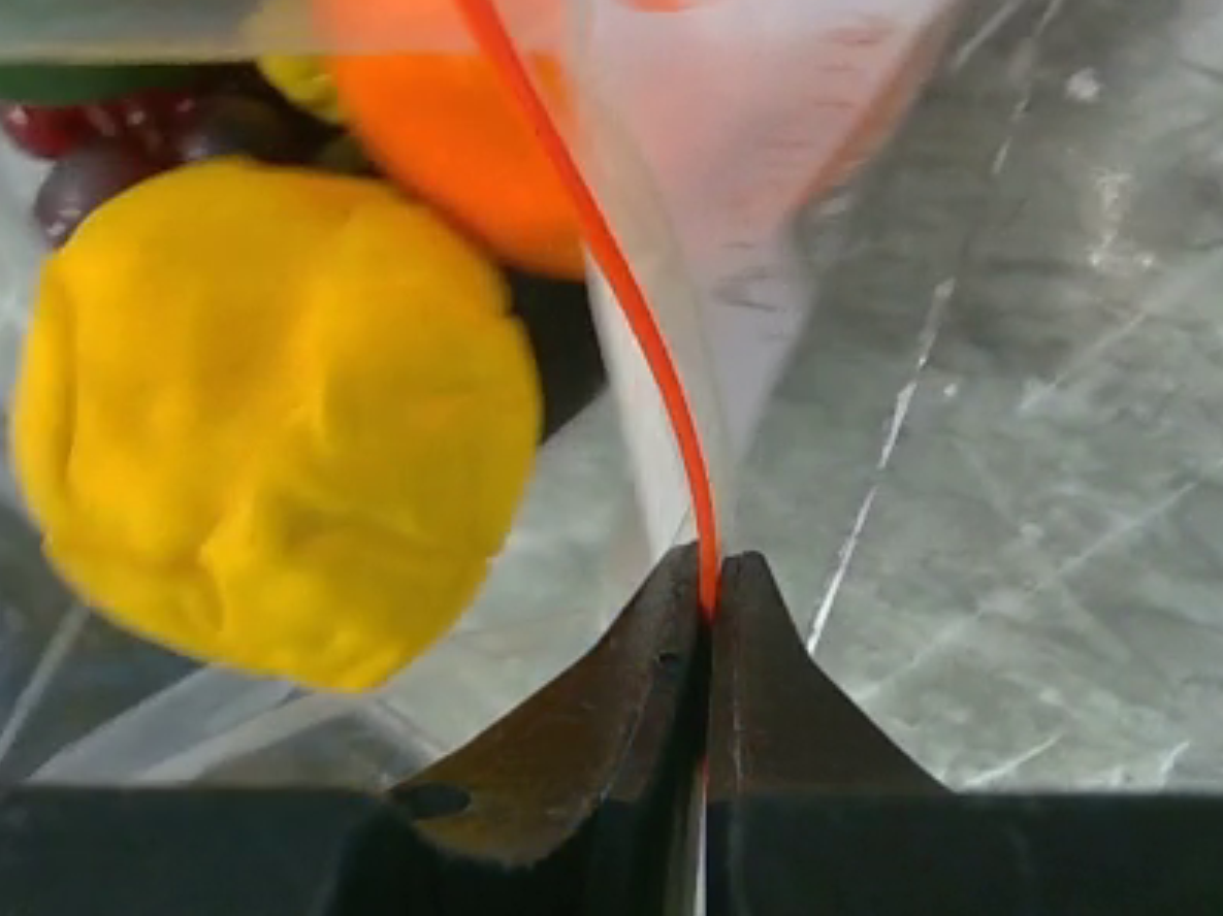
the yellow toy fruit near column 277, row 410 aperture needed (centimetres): 6.4
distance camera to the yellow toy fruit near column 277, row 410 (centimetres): 14.9
